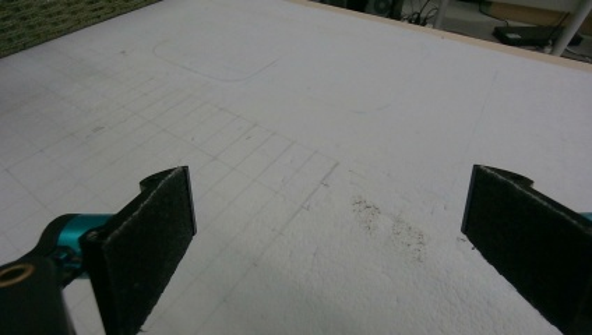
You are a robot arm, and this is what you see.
Between the spot at pixel x=265, y=249 and the basket @ x=43, y=18, which is at greater depth? -> the basket @ x=43, y=18
quick check: the spot at pixel x=261, y=210 or the spot at pixel x=246, y=110 closer to cam? -> the spot at pixel x=261, y=210
So how far away from us is the spot at pixel x=140, y=129 in this picture in m? Roughly is fine. -> 0.25 meters
Which has the larger distance to the camera, the spot at pixel x=497, y=229 or the spot at pixel x=401, y=143? -> the spot at pixel x=401, y=143
distance from camera to the spot at pixel x=320, y=172 in m? Roughly is fine. -> 0.21 meters
